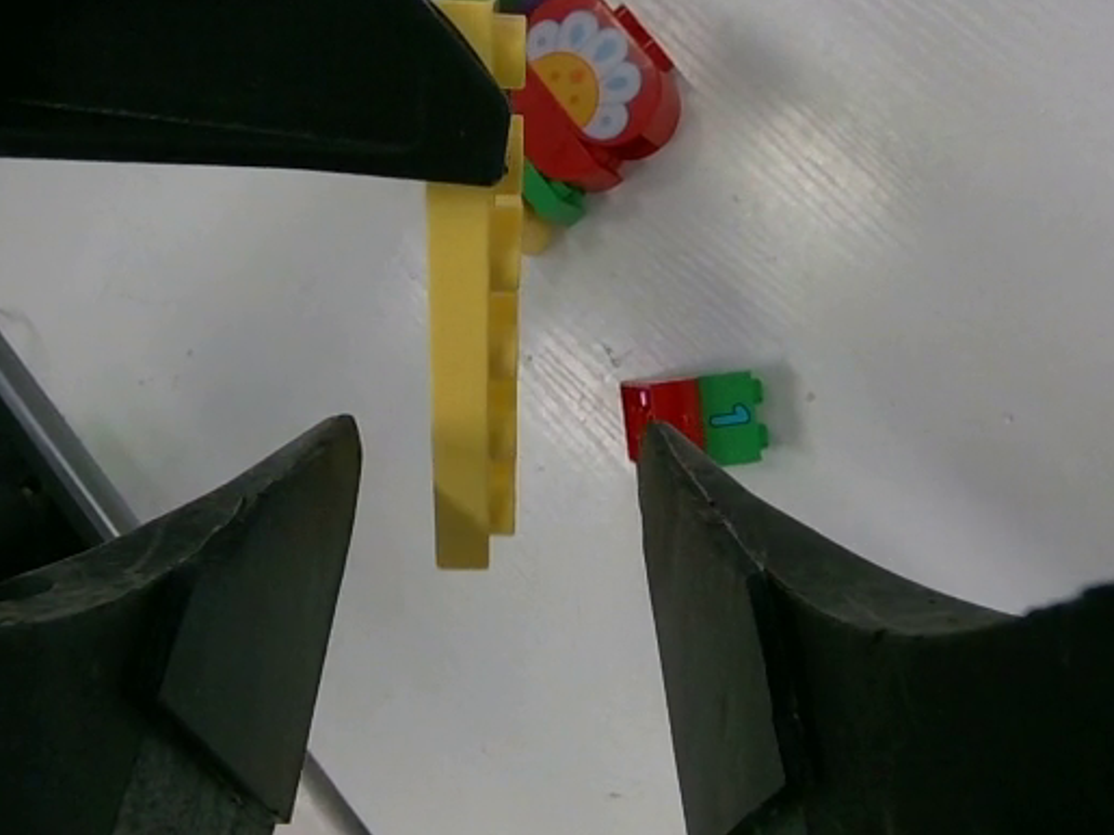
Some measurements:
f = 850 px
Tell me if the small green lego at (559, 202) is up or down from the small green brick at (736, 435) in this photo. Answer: up
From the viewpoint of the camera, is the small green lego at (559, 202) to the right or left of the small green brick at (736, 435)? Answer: left
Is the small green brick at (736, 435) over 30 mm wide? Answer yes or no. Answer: No.
